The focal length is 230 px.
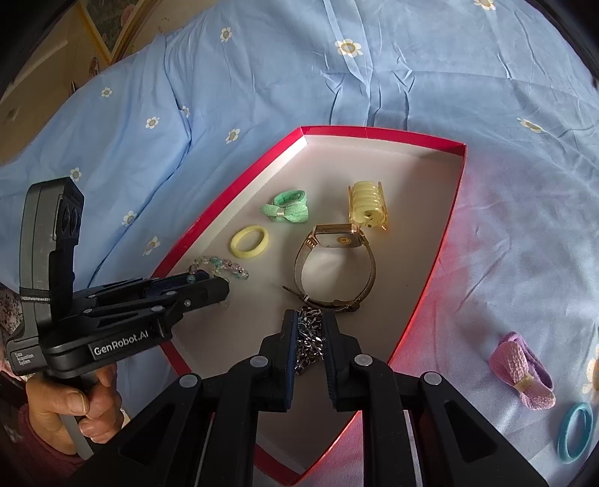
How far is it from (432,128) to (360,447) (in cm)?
30.5

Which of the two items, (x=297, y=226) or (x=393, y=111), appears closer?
(x=297, y=226)

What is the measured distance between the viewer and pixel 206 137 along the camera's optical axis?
0.542m

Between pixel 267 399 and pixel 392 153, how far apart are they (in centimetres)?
24.6

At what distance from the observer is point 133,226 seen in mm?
459

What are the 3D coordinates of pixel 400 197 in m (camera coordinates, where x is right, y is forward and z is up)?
(0.081, 0.179, 0.050)

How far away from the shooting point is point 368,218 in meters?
0.156

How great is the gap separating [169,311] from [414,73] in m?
0.448

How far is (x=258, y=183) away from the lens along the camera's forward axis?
256 millimetres

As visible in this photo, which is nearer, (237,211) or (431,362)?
(431,362)

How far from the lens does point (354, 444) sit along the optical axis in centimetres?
8.9

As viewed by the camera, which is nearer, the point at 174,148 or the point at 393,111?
the point at 393,111

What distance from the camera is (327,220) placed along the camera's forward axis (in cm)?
19.3

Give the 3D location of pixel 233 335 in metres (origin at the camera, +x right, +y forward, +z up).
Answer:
(-0.052, 0.157, -0.058)

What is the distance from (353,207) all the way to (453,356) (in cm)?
11.8

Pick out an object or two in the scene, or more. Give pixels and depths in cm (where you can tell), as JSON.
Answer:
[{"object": "purple bow hair tie", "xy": [524, 371]}, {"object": "gold watch", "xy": [337, 262], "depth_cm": 16.4}, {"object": "glass-bead bracelet", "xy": [219, 267]}, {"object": "yellow hair tie", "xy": [249, 242]}, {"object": "green bow hair tie", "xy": [286, 210]}, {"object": "silver chain", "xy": [311, 337]}]

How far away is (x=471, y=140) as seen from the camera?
178 mm

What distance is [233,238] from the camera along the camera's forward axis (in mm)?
214
